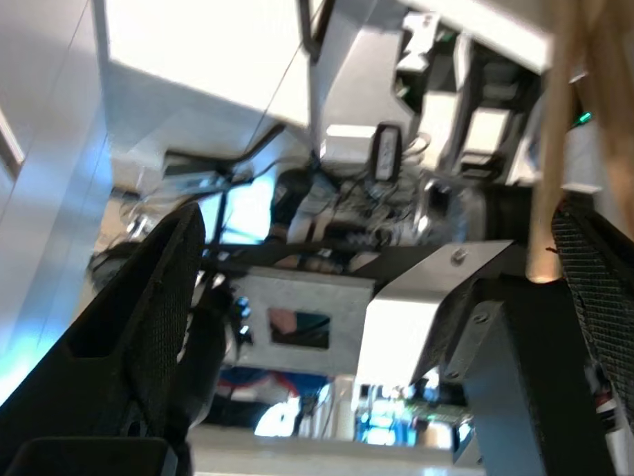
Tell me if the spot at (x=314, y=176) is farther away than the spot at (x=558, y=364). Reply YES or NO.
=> YES
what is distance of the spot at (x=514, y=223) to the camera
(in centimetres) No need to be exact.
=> 39 centimeters
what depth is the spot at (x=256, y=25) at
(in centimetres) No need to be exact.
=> 92 centimeters
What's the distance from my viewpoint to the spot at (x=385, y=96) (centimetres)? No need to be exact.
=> 66 centimeters
